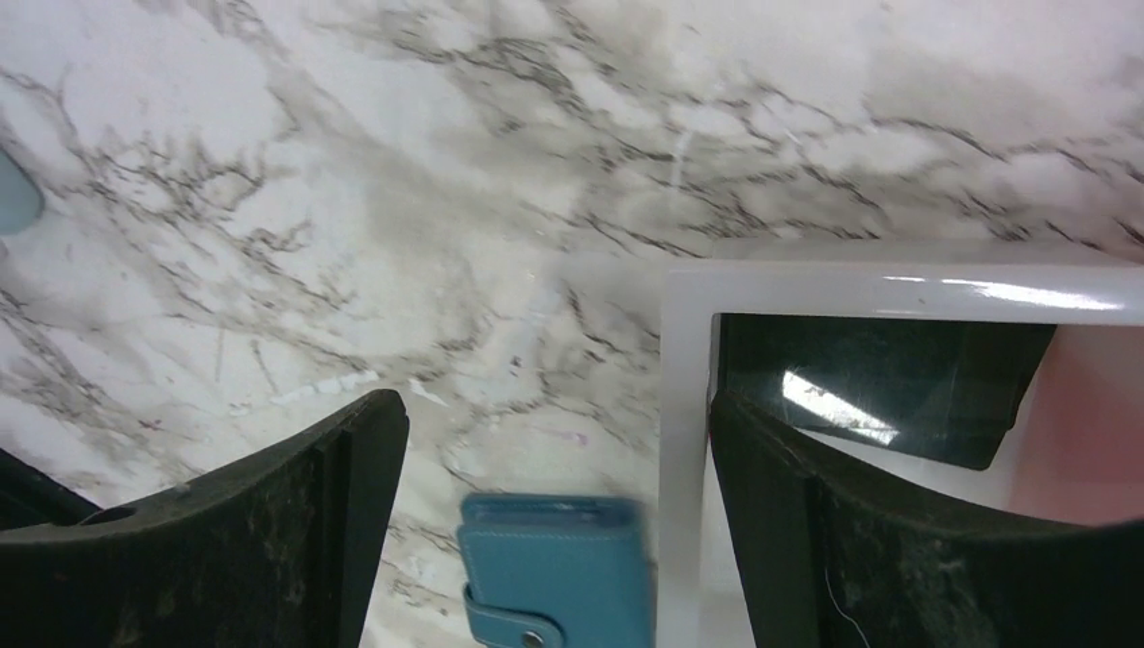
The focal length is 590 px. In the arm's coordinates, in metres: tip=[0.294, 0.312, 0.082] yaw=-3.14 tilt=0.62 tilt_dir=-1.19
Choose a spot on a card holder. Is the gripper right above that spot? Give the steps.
Card holder: pixel (557, 590)
Spot straight below the gripper: (608, 327)
Offset right in the picture ≈ -0.016 m
Offset up in the picture ≈ -0.104 m
Picture right, in the arm's axes = (cos(yaw), sin(yaw)) = (cos(-3.14), sin(-3.14)) = (-1.000, -0.002)
Picture up, in the arm's axes = (-sin(yaw), cos(yaw)) = (0.002, -1.000)
Move = offset right · picture right + offset up · picture up = -0.016 · (-1.000, -0.002) + (-0.104) · (0.002, -1.000) = (0.016, 0.104) m
Target = tip + move = (0.294, 0.312) + (0.016, 0.104) = (0.310, 0.416) m
Length of the move = √(0.016² + 0.104²) = 0.105 m
Lined up (within 0.02 m)? 0.105 ≥ 0.02, so no
